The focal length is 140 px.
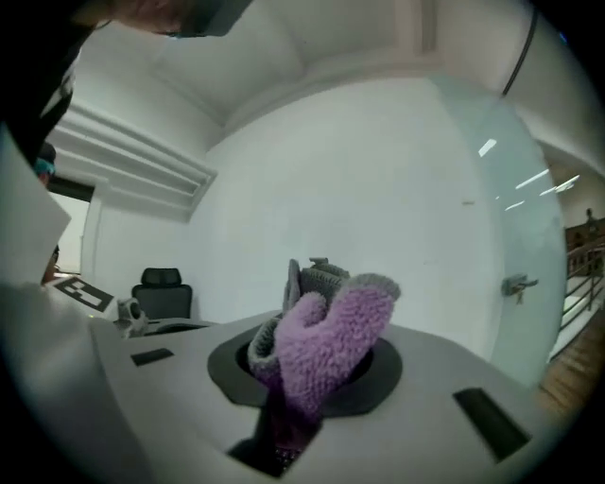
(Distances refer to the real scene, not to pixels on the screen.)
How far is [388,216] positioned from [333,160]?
452 millimetres

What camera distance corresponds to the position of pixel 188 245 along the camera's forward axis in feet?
4.208

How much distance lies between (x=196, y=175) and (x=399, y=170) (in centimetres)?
169.4

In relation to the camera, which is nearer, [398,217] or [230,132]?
[398,217]

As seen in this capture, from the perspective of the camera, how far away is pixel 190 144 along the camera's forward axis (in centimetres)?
120.9

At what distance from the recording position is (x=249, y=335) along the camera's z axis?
2.55 inches

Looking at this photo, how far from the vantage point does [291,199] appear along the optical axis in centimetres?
84.3

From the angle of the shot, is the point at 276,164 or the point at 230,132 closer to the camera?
the point at 276,164

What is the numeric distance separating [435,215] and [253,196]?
3.595 ft

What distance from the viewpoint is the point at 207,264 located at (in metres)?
1.109

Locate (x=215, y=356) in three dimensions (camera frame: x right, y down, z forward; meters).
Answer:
(-0.038, 0.049, 0.045)

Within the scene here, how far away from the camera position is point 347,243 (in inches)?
27.48

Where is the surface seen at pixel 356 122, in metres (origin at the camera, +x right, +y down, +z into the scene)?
(0.330, -0.756, 0.732)

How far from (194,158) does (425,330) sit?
2.022 metres

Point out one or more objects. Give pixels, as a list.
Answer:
- cloth [331, 331]

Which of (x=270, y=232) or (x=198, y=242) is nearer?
(x=270, y=232)

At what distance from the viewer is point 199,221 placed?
1228mm

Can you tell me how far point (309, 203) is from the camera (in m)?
0.797
